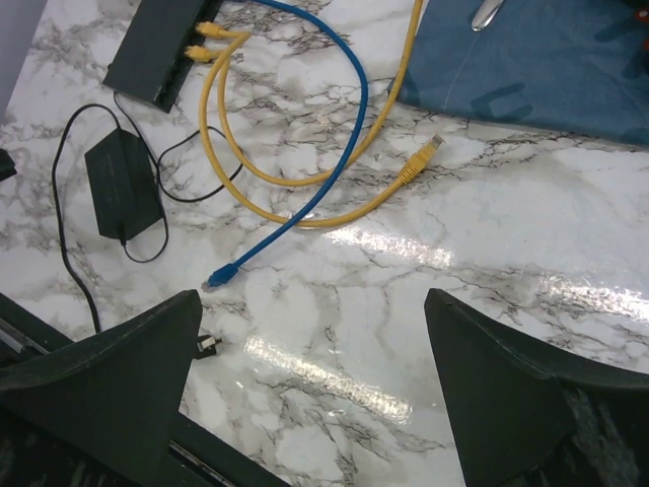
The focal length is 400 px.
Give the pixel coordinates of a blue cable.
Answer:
(361, 112)

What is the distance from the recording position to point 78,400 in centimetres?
7.6

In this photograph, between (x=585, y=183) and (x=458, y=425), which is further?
(x=585, y=183)

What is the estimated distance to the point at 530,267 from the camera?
10.70 inches

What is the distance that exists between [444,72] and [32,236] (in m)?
0.53

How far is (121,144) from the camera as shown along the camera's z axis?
41.6cm

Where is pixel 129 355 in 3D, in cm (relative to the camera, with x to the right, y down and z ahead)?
(-4.8, 2.7, 9.6)

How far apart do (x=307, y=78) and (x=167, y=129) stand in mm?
176

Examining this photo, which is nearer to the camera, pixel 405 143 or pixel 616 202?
pixel 616 202

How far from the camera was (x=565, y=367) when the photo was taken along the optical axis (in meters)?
0.07

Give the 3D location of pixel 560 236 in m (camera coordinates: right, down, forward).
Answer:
(0.158, -0.006, 0.268)

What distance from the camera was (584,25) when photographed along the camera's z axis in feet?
0.91

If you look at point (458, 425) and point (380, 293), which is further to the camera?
point (380, 293)

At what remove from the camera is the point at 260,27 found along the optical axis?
1.361 ft

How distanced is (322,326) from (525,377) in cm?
25.8

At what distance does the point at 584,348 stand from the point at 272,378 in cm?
23.2

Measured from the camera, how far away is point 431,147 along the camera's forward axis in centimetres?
29.9

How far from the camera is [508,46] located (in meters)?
0.30
